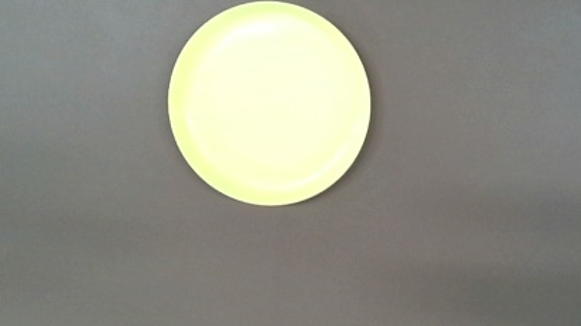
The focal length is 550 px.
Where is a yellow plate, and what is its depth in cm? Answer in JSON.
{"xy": [268, 90], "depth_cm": 51.3}
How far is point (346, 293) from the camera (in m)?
0.545
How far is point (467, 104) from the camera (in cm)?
50.7
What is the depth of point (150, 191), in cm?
54.3
